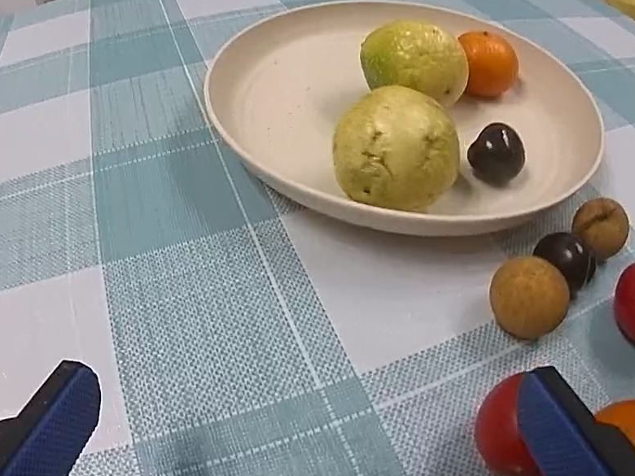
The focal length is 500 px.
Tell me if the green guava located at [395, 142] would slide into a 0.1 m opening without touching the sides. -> Yes
